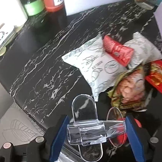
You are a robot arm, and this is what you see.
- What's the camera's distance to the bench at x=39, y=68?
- Depth: 23.6 cm.
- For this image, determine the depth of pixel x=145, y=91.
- Its depth is about 21.1 cm.
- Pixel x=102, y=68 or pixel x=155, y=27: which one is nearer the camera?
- Pixel x=102, y=68 is the nearer one.
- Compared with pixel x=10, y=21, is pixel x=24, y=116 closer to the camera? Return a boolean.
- false
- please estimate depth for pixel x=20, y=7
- 23.8 cm or so.
